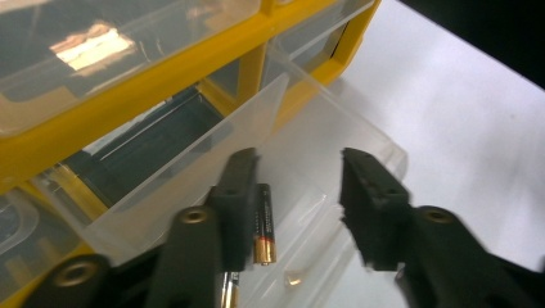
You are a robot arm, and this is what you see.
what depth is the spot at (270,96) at about 0.151 m
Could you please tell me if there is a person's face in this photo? No, there isn't.
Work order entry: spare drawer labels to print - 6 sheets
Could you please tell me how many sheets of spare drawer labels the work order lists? 6 sheets
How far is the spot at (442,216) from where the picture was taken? about 0.070 m
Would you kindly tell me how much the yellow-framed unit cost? Sorry, the photo can't show that.
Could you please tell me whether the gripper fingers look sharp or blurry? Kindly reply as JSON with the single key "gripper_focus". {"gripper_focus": "blurry"}
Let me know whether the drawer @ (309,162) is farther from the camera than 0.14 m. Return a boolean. true
